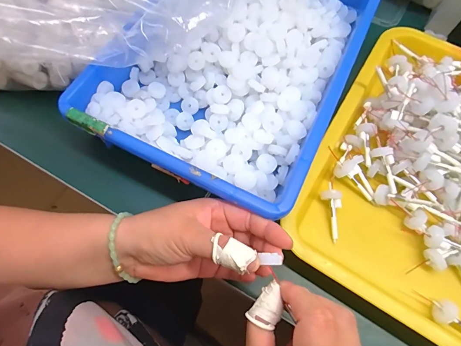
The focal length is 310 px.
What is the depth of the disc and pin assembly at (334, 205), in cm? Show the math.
Opposite edges: (330, 179), (335, 242)
Actual span ~ 6.4 cm
Span in pixels = sqrt((335 - 330)**2 + (242 - 179)**2) = 63 px
Depth = focal length * actual span / span in pixels = 310 * 6.4 / 63 = 31.5 cm
